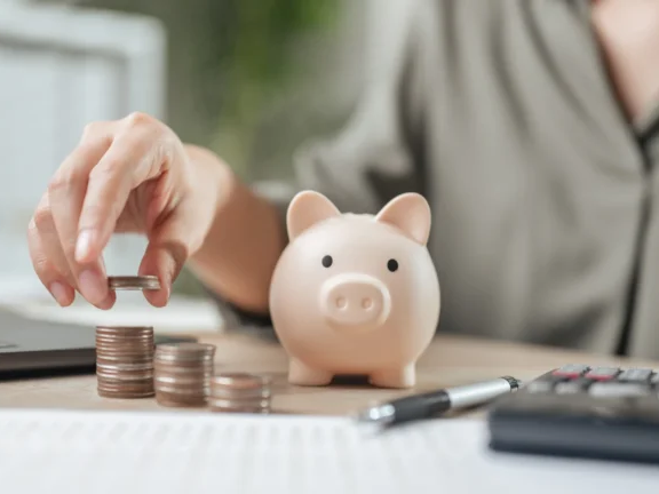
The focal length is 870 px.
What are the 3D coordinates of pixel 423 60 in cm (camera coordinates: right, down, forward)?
(13, -25, 116)

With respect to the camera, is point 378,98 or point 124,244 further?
point 124,244

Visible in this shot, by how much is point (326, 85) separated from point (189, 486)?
1.61 metres

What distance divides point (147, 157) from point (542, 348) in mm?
478

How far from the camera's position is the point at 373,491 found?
31cm

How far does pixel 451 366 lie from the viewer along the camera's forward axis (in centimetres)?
67

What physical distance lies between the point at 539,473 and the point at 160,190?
0.37 metres

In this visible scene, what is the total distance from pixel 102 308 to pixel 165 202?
114 millimetres

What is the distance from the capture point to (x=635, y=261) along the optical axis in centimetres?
94

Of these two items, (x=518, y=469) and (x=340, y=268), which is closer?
(x=518, y=469)

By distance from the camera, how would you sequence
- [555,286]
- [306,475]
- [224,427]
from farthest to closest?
[555,286], [224,427], [306,475]

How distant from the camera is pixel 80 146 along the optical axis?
1.85 feet

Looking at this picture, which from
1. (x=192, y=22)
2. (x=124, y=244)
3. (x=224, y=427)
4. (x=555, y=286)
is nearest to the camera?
(x=224, y=427)

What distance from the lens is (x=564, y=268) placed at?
1.03 meters

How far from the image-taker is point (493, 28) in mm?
1122

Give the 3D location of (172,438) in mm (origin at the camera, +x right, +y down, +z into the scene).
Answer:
(-69, 84, 382)

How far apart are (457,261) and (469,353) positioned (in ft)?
1.22

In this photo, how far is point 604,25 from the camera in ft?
3.44

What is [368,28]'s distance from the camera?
1.87m

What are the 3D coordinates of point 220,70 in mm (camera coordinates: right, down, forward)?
(-235, -381, 1867)

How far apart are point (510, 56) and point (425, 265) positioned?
0.67 meters

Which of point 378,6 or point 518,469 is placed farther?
point 378,6

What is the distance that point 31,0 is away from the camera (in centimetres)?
177
